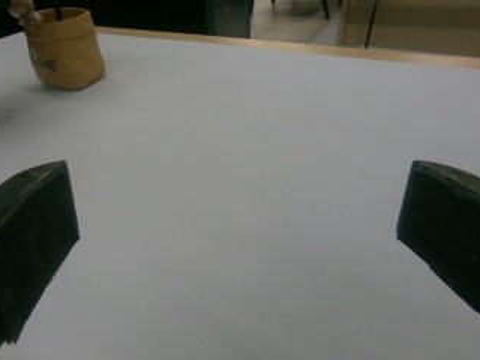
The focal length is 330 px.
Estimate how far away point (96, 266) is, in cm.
18.9
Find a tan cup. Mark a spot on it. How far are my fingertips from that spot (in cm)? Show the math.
Where the fingertips would meet: pixel (239, 198), depth ≈ 11.2 cm
Tan cup: pixel (68, 62), depth ≈ 37.1 cm
Forward = object depth − fingertip depth = 37.1 − 11.2 = 25.9 cm
Right of the fingertips ≈ -17.5 cm
Down from the fingertips ≈ -14.1 cm
Total distance = √(forward² + right² + down²) = √(25.9² + (-17.5)² + (-14.1)²) = 34.3 cm
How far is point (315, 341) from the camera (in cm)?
14.5
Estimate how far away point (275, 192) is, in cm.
22.5
